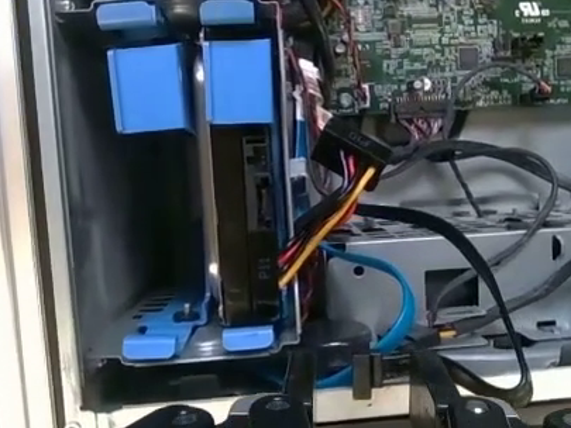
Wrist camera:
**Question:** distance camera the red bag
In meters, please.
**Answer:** Red bag not found.

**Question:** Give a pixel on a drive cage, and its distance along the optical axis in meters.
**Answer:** (72, 192), 0.185 metres

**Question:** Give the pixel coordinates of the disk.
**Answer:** (247, 221)

